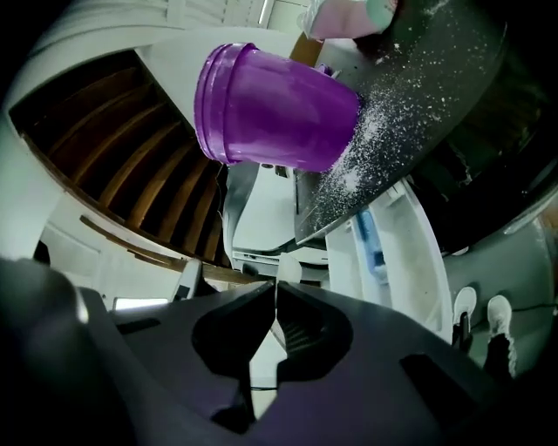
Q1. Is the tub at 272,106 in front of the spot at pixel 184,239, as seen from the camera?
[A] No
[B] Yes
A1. [B] Yes

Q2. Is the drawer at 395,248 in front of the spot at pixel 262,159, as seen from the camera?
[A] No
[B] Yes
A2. [B] Yes

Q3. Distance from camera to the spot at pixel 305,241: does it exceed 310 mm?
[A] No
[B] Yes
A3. [A] No

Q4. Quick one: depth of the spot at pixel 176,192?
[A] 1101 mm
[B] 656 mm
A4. [A] 1101 mm

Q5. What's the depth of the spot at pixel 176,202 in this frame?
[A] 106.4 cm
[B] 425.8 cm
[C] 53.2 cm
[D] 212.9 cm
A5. [A] 106.4 cm

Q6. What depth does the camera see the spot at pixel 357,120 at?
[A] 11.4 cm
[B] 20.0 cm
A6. [A] 11.4 cm

